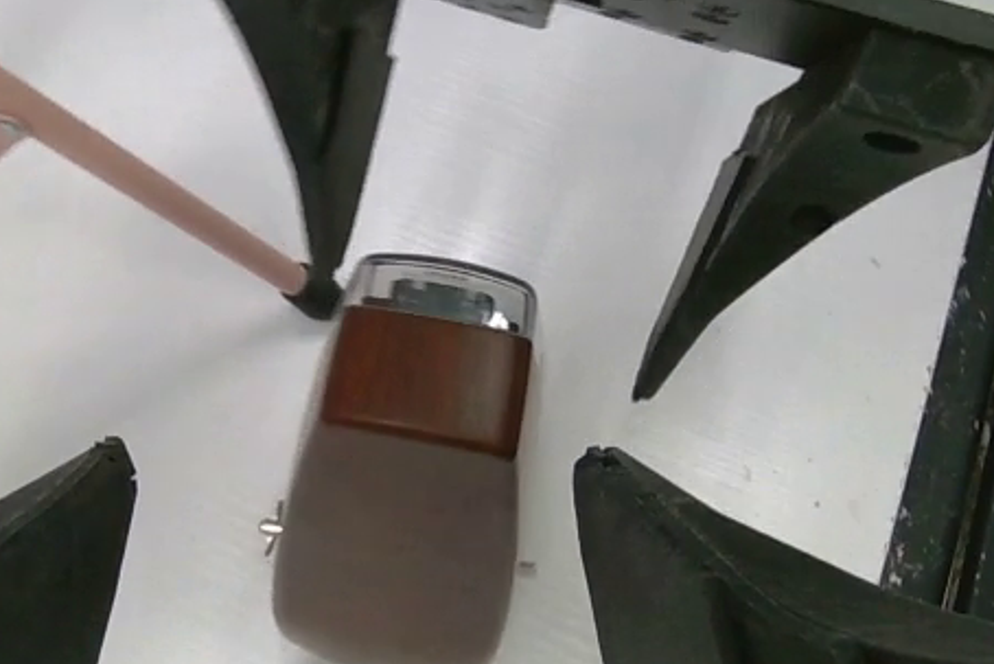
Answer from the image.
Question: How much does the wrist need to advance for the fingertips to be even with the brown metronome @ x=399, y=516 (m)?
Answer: 0.009 meters

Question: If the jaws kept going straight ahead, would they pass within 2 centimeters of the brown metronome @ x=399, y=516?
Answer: No

